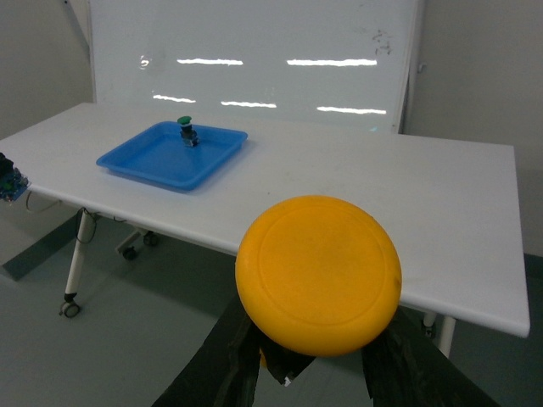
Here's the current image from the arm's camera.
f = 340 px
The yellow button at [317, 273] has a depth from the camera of 7.3 cm.
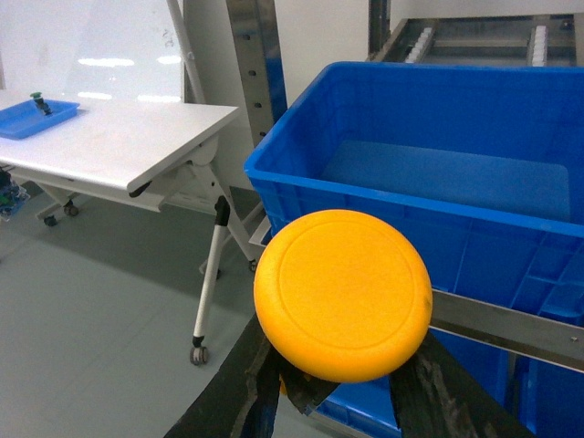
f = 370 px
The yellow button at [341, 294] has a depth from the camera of 7.1 cm.
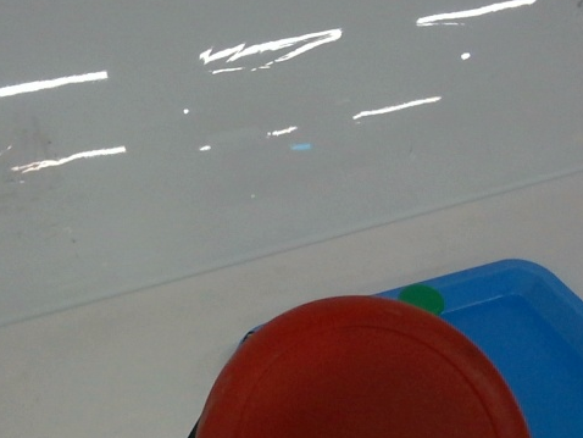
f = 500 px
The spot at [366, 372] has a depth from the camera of 6.5 cm.
